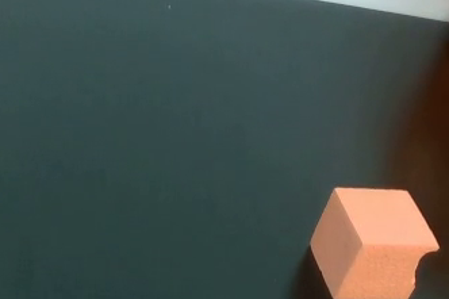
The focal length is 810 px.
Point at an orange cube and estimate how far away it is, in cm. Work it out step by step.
Location: (371, 245)
Opposite edges: (310, 244), (437, 244)
Apparent size = 437 − 310 = 127 px
Actual size ≈ 6.0 cm
Depth = focal length × actual size / apparent size = 810 × 6.0 / 127 = 38.3 cm
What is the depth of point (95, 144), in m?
0.447
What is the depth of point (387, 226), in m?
0.374
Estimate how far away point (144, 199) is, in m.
0.418
